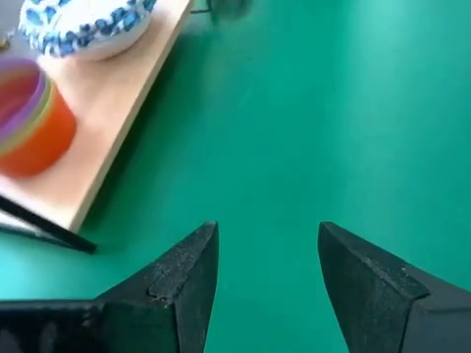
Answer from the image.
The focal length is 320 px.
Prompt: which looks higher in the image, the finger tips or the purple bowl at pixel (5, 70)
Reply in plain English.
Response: In the image, the purple bowl at pixel (5, 70) appears higher than the finger tips.

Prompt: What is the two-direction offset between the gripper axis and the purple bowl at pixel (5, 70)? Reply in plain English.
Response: Correction is 0.251 m left and 0.051 m up.

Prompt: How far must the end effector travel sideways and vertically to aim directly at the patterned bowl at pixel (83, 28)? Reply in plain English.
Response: 0.179 m left and 0.092 m up in the tool frame.

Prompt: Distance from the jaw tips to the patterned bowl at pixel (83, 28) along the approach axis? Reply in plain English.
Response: 0.276 m from the fingertips.

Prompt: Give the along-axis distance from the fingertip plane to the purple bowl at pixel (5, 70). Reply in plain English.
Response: The purple bowl at pixel (5, 70): 0.243 m.

